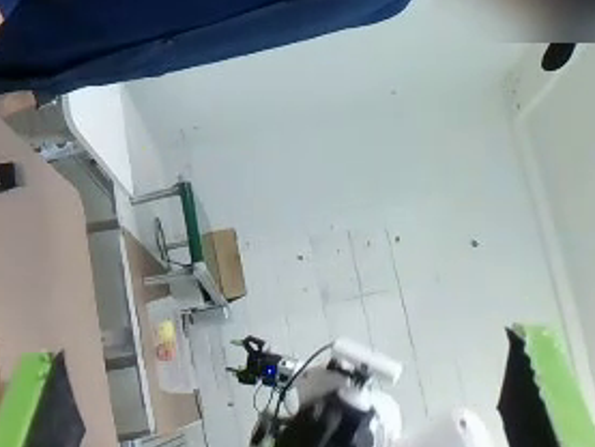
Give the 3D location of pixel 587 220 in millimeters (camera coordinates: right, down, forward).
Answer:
(1285, 4, 3305)

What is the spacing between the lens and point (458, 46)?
11.531 ft

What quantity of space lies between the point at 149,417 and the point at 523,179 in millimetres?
2207

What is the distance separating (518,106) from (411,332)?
4.124ft

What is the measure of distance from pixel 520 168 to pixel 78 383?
9.612 ft

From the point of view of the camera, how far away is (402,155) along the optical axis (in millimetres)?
3636

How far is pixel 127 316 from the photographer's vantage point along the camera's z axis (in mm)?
2160

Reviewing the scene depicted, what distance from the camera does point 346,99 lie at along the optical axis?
3.788m

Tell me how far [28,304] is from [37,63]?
29.3cm

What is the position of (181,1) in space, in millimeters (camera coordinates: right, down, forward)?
(-119, -227, 773)

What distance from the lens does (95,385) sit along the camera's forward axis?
1.144 meters

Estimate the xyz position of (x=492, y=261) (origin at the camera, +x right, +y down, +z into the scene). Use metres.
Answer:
(0.881, 0.179, 3.454)

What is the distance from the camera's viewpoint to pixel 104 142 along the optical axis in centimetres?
181.3

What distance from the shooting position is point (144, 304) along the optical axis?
230.9 cm

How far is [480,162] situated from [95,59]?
3.002 metres

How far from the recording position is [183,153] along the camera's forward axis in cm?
366.7

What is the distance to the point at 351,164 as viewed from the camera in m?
3.624
